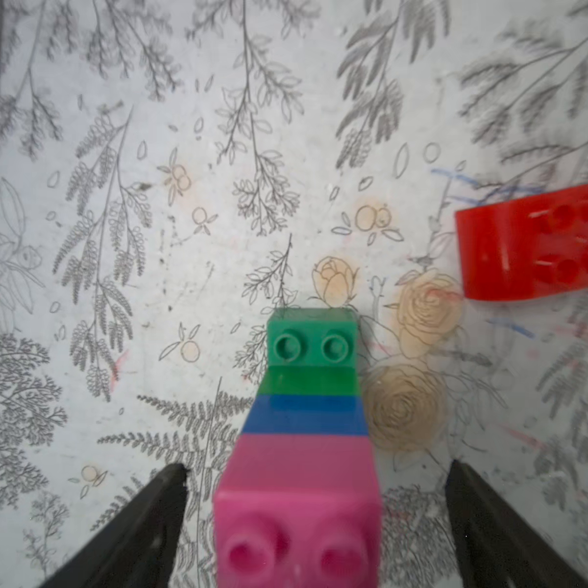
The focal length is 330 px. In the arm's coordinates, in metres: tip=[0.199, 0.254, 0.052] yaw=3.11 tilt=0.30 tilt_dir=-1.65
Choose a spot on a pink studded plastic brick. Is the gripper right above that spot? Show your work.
Pink studded plastic brick: at (297, 483)
Where the gripper would land: (316, 404)
Offset right in the picture: about -0.005 m
Offset up in the picture: about 0.022 m, after correcting for the viewing angle (in raw pixels, the point is below the landing spot)
Picture right, in the arm's axes = (cos(yaw), sin(yaw)) = (cos(3.11), sin(3.11)) = (-1.000, 0.032)
Picture up, in the arm's axes = (-sin(yaw), cos(yaw)) = (-0.032, -1.000)
Move = offset right * picture right + offset up * picture up = -0.005 * (-1.000, 0.032) + 0.022 * (-0.032, -1.000) = (0.004, -0.022) m
New position = tip + move = (0.199, 0.254) + (0.004, -0.022) = (0.203, 0.232) m
Length of the move = sqrt(0.004^2 + (-0.022)^2) = 0.022 m
Lined up (within 0.02 m)? 0.022 >= 0.02, so no
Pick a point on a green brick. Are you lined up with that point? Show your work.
Green brick: at (312, 346)
Where the gripper would land: (316, 404)
Offset right in the picture: about -0.002 m
Offset up in the picture: about 0.031 m
Picture right, in the arm's axes = (cos(yaw), sin(yaw)) = (cos(3.11), sin(3.11)) = (-1.000, 0.032)
Picture up, in the arm's axes = (-sin(yaw), cos(yaw)) = (-0.032, -1.000)
Move = offset right * picture right + offset up * picture up = -0.002 * (-1.000, 0.032) + 0.031 * (-0.032, -1.000) = (0.001, -0.031) m
New position = tip + move = (0.199, 0.254) + (0.001, -0.031) = (0.200, 0.223) m
Length of the move = sqrt(0.001^2 + (-0.031)^2) = 0.031 m
Lined up (within 0.02 m)? 0.031 >= 0.02, so no
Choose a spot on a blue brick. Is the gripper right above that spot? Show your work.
Blue brick: at (309, 415)
Where the gripper would land: (316, 404)
Offset right in the picture: about -0.003 m
Offset up in the picture: about 0.022 m, after correcting for the viewing angle (in raw pixels, the point is below the landing spot)
Picture right, in the arm's axes = (cos(yaw), sin(yaw)) = (cos(3.11), sin(3.11)) = (-1.000, 0.032)
Picture up, in the arm's axes = (-sin(yaw), cos(yaw)) = (-0.032, -1.000)
Move = offset right * picture right + offset up * picture up = -0.003 * (-1.000, 0.032) + 0.022 * (-0.032, -1.000) = (0.002, -0.022) m
New position = tip + move = (0.199, 0.254) + (0.002, -0.022) = (0.201, 0.232) m
Length of the move = sqrt(0.002^2 + (-0.022)^2) = 0.022 m
Lined up (within 0.02 m)? 0.022 >= 0.02, so no
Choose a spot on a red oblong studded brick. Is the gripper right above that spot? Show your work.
Red oblong studded brick: at (545, 241)
Where the gripper would land: (316, 404)
Offset right in the picture: about 0.073 m
Offset up in the picture: about 0.064 m
Picture right, in the arm's axes = (cos(yaw), sin(yaw)) = (cos(3.11), sin(3.11)) = (-1.000, 0.032)
Picture up, in the arm's axes = (-sin(yaw), cos(yaw)) = (-0.032, -1.000)
Move = offset right * picture right + offset up * picture up = 0.073 * (-1.000, 0.032) + 0.064 * (-0.032, -1.000) = (-0.075, -0.062) m
New position = tip + move = (0.199, 0.254) + (-0.075, -0.062) = (0.124, 0.192) m
Length of the move = sqrt((-0.075)^2 + (-0.062)^2) = 0.097 m
Lined up (within 0.02 m)? 0.097 >= 0.02, so no
